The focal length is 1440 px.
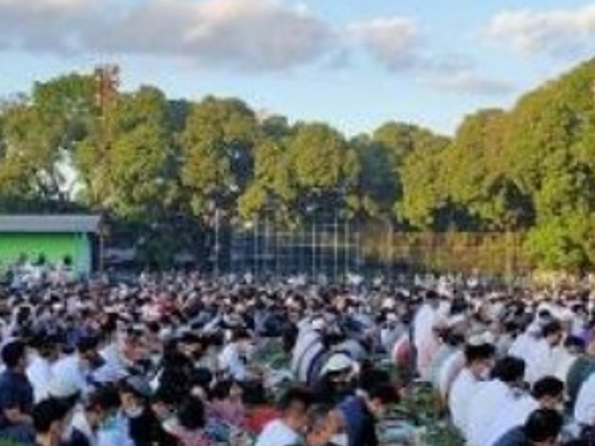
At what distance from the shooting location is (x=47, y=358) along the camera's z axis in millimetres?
14616

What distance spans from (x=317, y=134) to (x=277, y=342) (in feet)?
120

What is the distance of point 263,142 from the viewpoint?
204ft

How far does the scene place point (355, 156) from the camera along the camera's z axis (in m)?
63.0

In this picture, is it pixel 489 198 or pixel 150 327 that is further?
pixel 489 198

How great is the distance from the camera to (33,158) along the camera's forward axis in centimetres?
6147

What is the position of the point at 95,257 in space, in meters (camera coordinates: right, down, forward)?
(-7.79, 1.32, 55.47)

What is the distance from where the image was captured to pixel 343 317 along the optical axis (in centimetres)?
2400

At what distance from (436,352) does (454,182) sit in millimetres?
38114

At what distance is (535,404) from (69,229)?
44771mm

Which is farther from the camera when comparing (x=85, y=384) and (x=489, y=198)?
(x=489, y=198)

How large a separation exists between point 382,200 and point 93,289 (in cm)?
3067

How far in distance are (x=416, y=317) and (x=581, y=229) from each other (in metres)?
26.6

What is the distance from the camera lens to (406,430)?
548 inches

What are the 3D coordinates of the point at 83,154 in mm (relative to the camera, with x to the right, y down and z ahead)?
(-9201, -2947, 61628)

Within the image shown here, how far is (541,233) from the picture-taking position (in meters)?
49.0

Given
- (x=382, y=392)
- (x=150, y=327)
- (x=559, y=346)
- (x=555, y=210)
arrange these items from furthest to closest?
(x=555, y=210), (x=150, y=327), (x=559, y=346), (x=382, y=392)

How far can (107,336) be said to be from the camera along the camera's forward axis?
17524 millimetres

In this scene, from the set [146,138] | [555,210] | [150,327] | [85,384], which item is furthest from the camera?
[146,138]

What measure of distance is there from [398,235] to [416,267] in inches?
77.8

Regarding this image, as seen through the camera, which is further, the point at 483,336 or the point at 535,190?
the point at 535,190

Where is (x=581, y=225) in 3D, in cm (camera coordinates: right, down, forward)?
(911, 5, 4681)

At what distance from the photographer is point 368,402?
1078 centimetres
